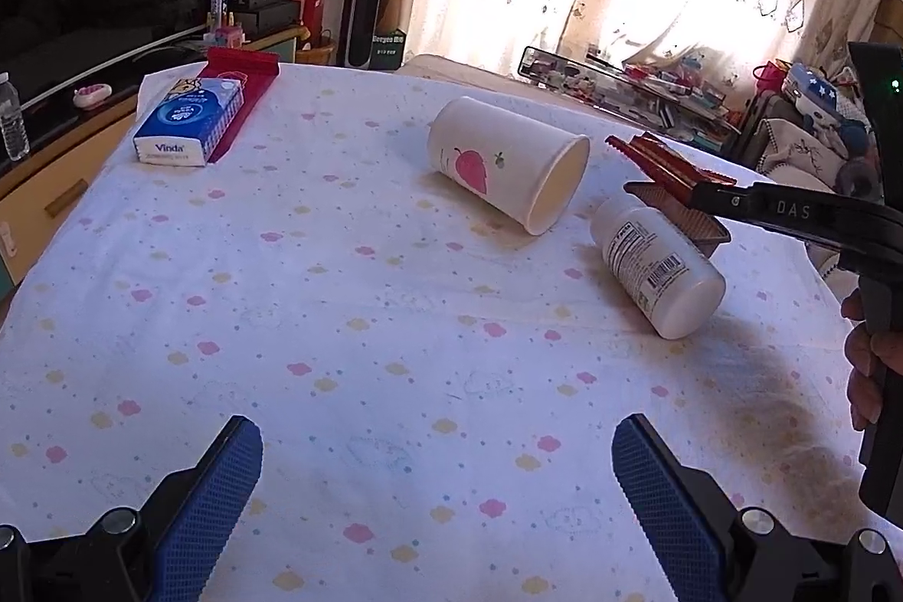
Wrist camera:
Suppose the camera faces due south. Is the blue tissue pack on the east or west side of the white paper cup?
east
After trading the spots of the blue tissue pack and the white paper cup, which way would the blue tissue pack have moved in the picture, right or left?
right
